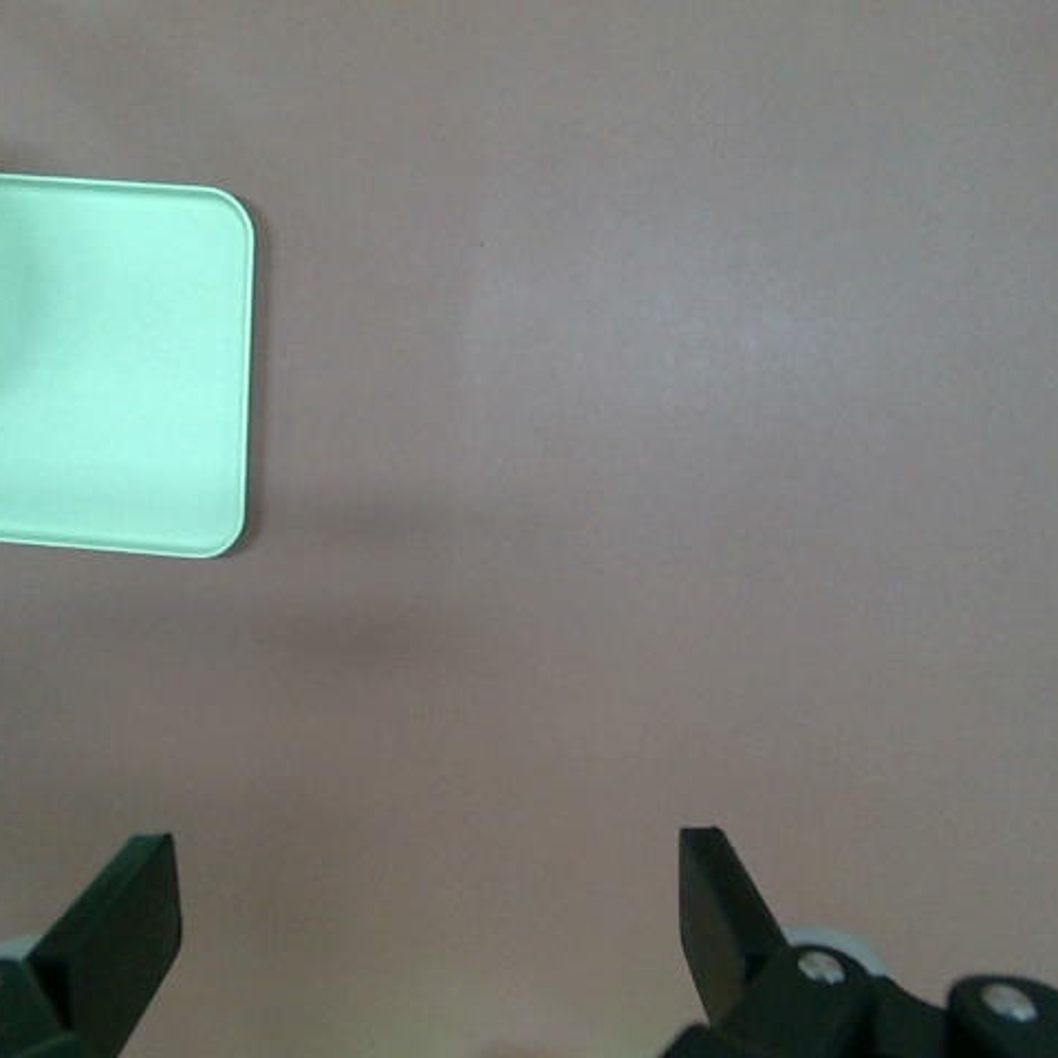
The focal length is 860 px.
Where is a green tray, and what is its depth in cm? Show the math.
Location: (12, 358)
Endpoints: (3, 539), (28, 176)
Apparent size = √((28 - 3)² + (539 - 176)²) = 364 px
Physical size ≈ 26.8 cm
Distance from the camera = focal length × physical size / apparent size = 860 × 26.8 / 364 = 63.3 cm
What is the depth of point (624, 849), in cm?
67.1
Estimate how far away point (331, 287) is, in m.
0.61
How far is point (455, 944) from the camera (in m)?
0.69
